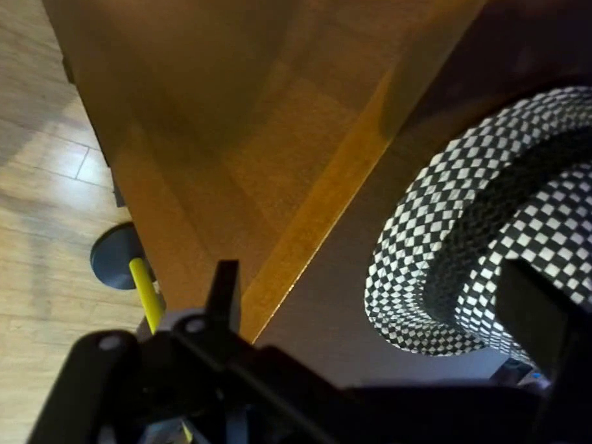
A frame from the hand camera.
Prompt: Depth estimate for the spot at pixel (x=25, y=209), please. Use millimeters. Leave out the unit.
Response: 1715

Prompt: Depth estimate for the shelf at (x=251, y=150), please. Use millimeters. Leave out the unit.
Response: 356

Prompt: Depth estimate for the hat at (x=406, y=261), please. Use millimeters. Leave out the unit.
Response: 302

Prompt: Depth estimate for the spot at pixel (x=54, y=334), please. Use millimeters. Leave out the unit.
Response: 2123

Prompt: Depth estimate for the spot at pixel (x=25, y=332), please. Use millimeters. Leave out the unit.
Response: 2038

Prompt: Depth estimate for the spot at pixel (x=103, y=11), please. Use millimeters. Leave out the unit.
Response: 677

